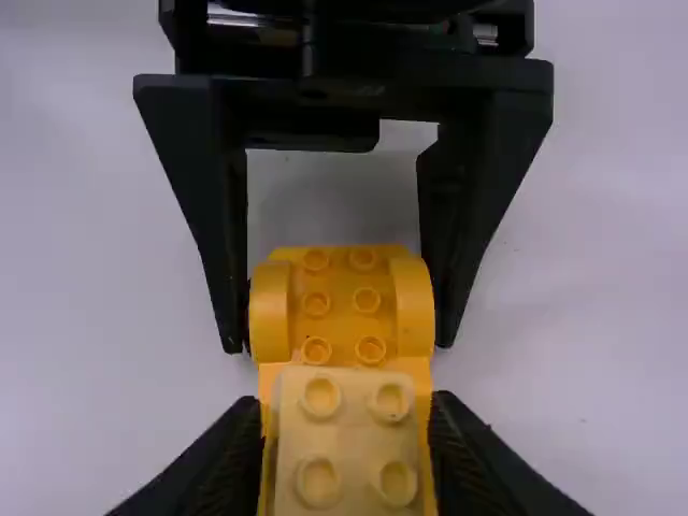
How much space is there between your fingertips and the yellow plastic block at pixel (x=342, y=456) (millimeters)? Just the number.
8
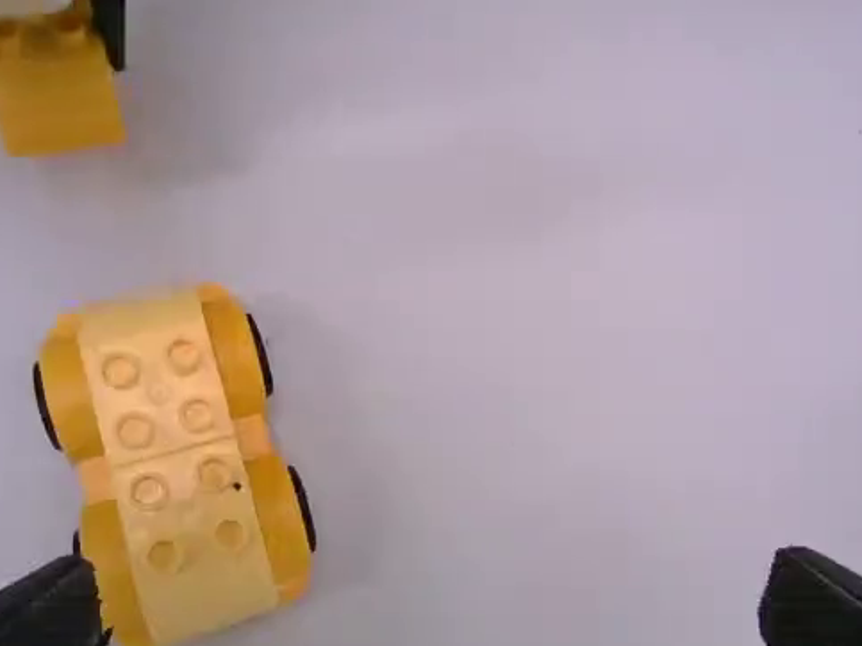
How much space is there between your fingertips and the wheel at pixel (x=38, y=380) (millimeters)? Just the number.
141
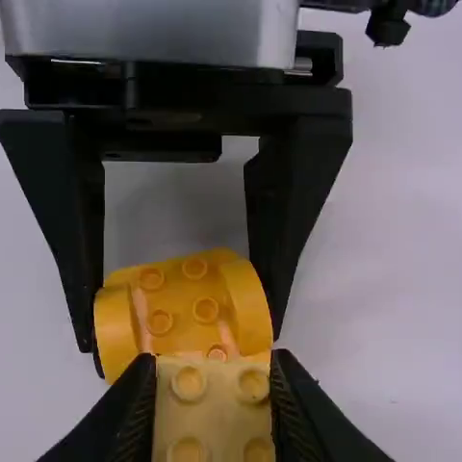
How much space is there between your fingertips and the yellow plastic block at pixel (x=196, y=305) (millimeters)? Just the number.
32
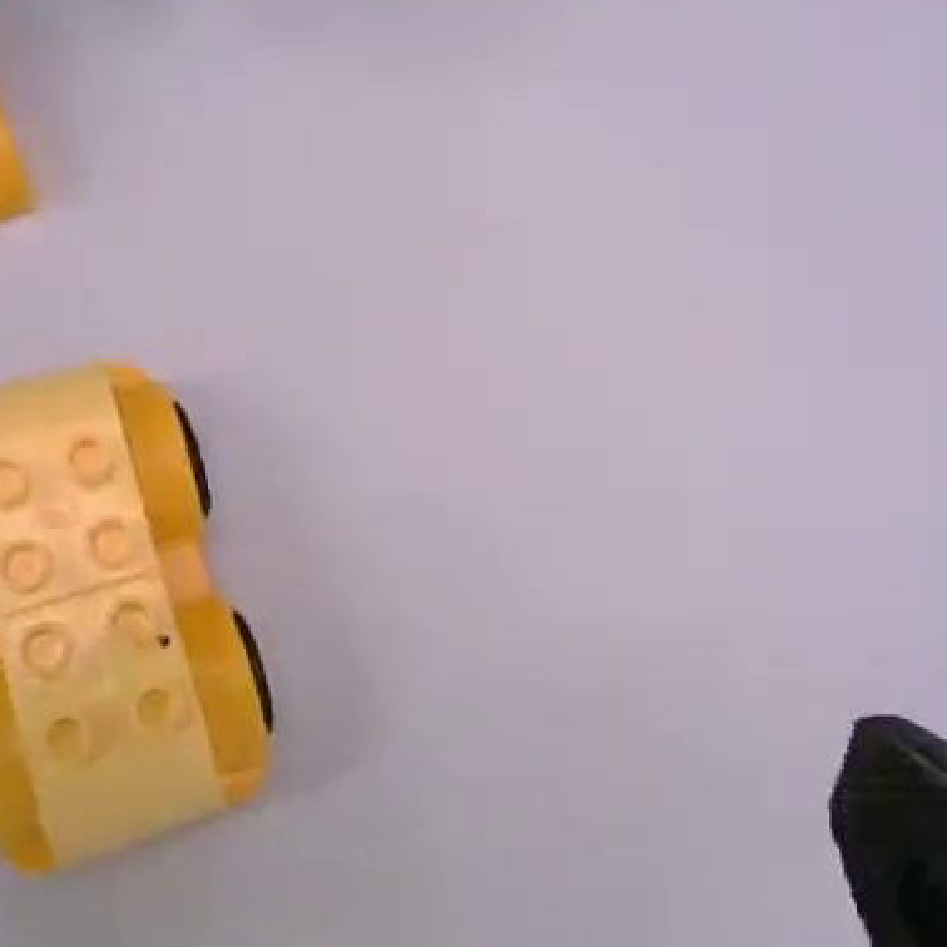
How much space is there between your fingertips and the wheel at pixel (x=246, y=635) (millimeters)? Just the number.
112
